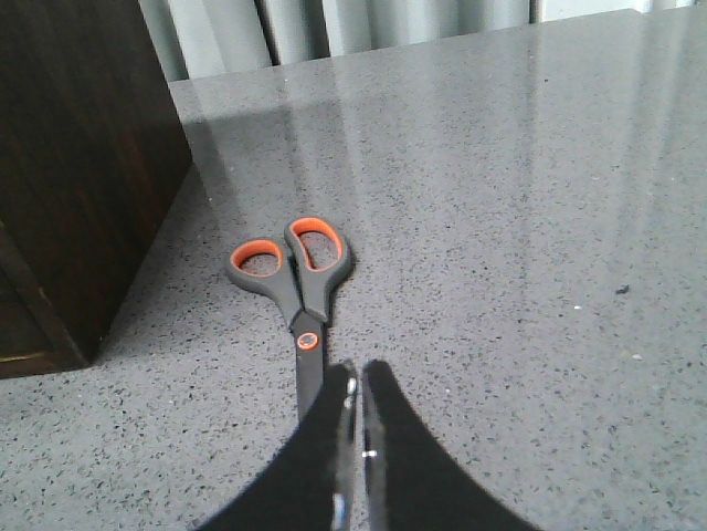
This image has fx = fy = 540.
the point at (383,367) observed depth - 10.7 centimeters.
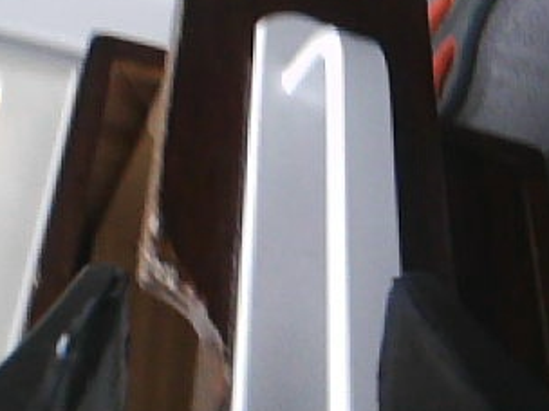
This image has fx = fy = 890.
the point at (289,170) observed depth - 21.2 centimeters.
